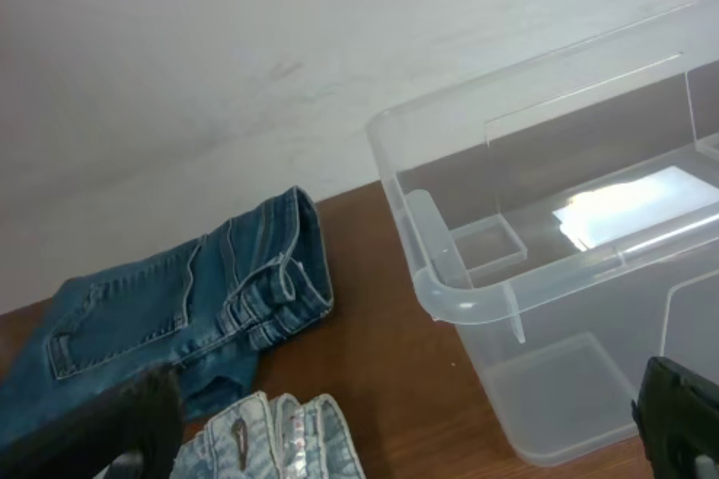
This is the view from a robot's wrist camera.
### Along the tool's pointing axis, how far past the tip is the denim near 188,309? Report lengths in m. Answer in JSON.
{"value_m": 0.261}

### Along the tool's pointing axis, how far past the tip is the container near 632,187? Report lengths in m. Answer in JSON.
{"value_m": 0.335}

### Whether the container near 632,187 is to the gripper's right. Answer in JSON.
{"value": true}

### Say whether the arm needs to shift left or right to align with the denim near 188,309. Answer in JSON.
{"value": "left"}

